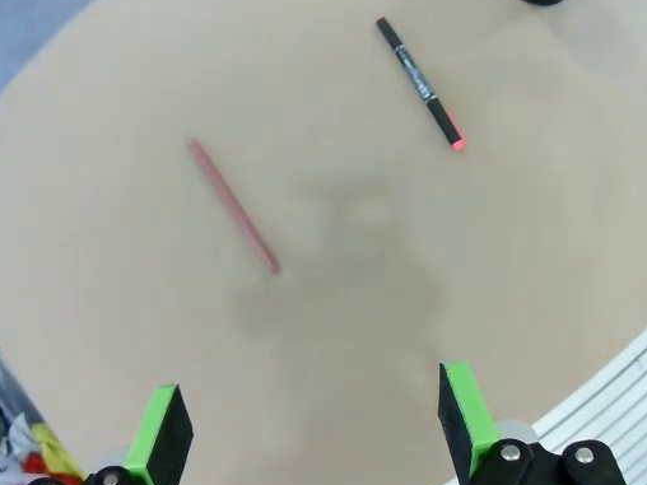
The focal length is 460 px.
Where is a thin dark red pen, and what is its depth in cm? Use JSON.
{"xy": [233, 205], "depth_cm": 39.8}
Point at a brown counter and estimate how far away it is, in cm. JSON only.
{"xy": [507, 234], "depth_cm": 37.6}
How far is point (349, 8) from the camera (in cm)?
37.8
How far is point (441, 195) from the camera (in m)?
0.38
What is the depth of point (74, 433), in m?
0.44
